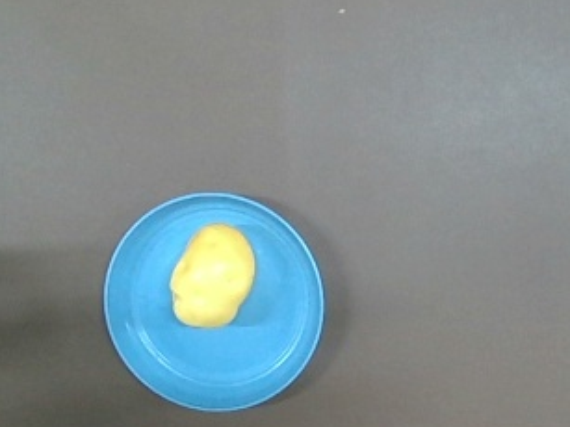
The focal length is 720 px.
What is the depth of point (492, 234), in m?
0.66
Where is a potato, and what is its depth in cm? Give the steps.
Location: (212, 275)
Edge pixels: (187, 323), (239, 231)
Span in pixels = sqrt((239 - 187)**2 + (323 - 231)**2) = 106 px
True span ~ 9.1 cm
Distance = focal length * true span / span in pixels = 720 * 9.1 / 106 = 61.8 cm
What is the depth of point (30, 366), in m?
0.68
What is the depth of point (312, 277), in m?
0.65
